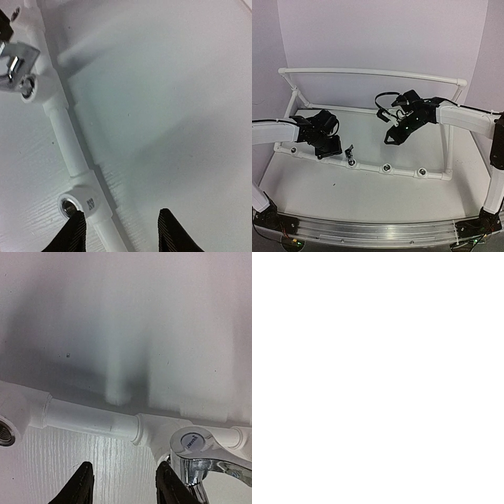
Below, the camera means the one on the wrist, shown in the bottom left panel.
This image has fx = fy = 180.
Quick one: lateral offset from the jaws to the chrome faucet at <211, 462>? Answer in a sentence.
Laterally, the chrome faucet at <211, 462> lies away from the gripper tips by 0.049 m right.
